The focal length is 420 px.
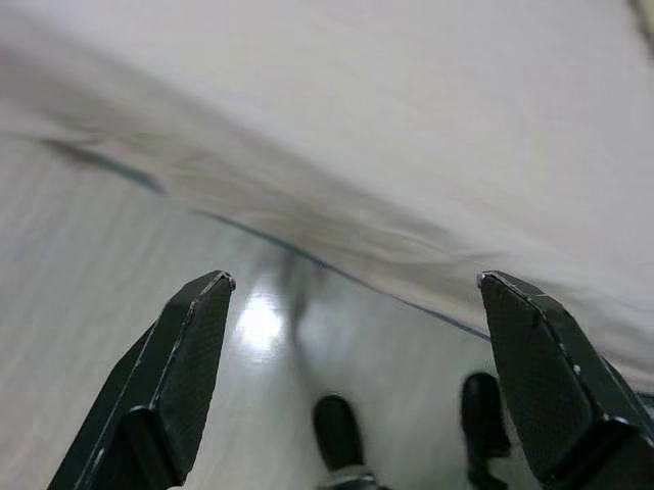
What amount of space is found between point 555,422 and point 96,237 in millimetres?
737

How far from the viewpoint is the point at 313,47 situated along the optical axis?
0.33 m

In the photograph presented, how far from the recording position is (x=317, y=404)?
66.5 cm

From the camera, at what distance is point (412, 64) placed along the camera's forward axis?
13.22 inches

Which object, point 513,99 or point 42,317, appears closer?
point 513,99

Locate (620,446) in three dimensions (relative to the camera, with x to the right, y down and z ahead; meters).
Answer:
(0.046, 0.032, 0.066)

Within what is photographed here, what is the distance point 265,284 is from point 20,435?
416 millimetres

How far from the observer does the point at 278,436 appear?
65.2 centimetres

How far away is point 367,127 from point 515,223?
140mm

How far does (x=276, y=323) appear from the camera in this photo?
2.240ft

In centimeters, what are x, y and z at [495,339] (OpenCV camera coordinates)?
(4.1, 2.5, 10.5)

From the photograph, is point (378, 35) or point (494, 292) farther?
point (378, 35)

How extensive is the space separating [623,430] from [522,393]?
24 millimetres

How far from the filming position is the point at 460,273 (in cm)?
36.9

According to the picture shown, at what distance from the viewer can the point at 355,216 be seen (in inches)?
14.15

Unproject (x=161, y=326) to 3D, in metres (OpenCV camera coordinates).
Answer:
(-0.033, 0.016, 0.080)

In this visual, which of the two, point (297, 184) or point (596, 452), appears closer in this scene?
point (596, 452)

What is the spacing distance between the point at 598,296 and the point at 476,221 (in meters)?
0.12

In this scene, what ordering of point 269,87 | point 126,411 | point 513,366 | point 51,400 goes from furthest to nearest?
point 51,400, point 269,87, point 513,366, point 126,411

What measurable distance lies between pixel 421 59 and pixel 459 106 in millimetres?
49

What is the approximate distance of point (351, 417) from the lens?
0.66 m

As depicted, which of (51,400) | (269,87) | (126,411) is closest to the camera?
(126,411)

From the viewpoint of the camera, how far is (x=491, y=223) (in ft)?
1.08
